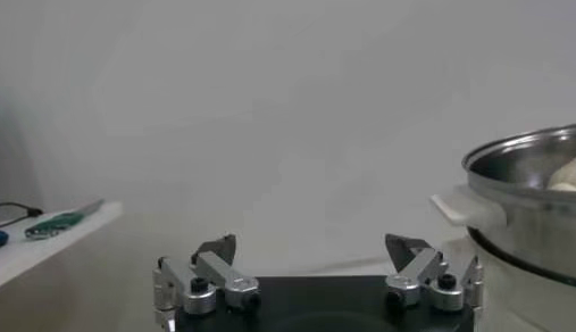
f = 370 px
the surface at (52, 241) distance from viewpoint (millimetres): 462
the surface at (71, 331) distance from viewpoint (millimetres): 791
the surface at (561, 58) distance from viewpoint (millimetres): 594
the surface at (529, 192) distance from viewpoint (millimetres): 283
the surface at (343, 111) distance from viewpoint (millimetres): 651
the surface at (21, 97) distance from viewpoint (millimetres): 718
the surface at (517, 125) camera range (millimetres): 622
